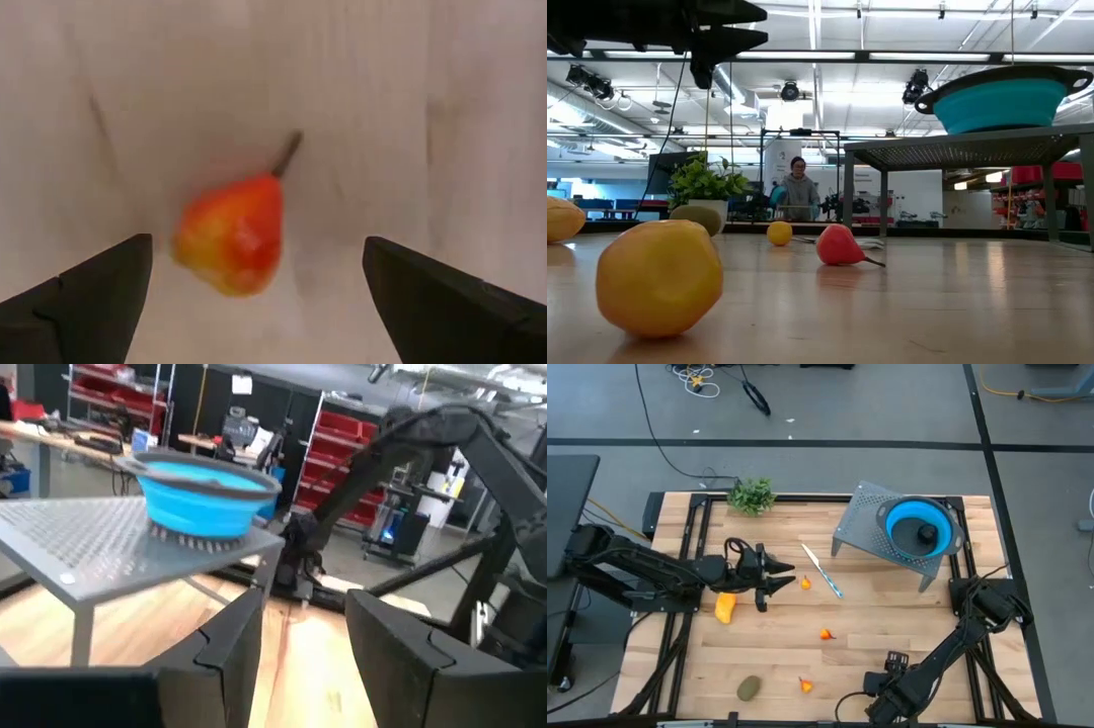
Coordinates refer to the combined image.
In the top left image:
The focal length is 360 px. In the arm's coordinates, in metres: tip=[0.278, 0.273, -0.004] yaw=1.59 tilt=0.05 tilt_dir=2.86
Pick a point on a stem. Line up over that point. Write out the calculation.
Stem: at (288, 153)
Spot straight below the gripper: (265, 247)
Offset right in the picture ≈ 0.006 m
Offset up in the picture ≈ 0.029 m
Picture right, in the arm's axes = (cos(yaw), sin(yaw)) = (cos(1.59), sin(1.59)) = (-0.019, 1.000)
Picture up, in the arm's axes = (-sin(yaw), cos(yaw)) = (-1.000, -0.019)
Move = offset right · picture right + offset up · picture up = 0.006 · (-0.019, 1.000) + 0.029 · (-1.000, -0.019) = (-0.029, 0.005) m
New position = tip + move = (0.278, 0.273) + (-0.029, 0.005) = (0.249, 0.278) m
Length of the move = √((-0.029)² + 0.005²) = 0.029 m
Already lined up (within 0.02 m)? 0.029 ≥ 0.02, so no
